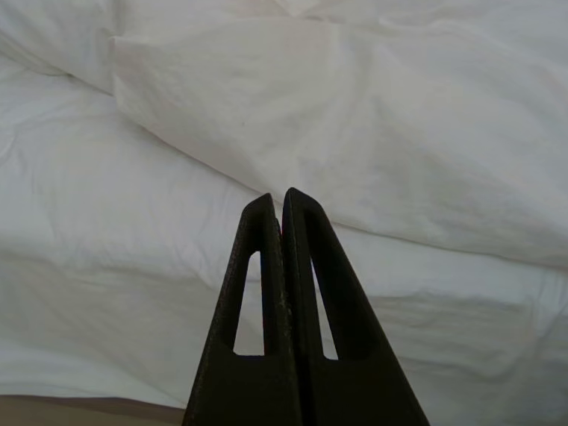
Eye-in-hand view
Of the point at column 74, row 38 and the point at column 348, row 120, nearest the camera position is the point at column 348, row 120.
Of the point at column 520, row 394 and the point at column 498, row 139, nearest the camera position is the point at column 498, row 139.
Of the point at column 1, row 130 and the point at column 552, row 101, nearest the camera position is the point at column 552, row 101.
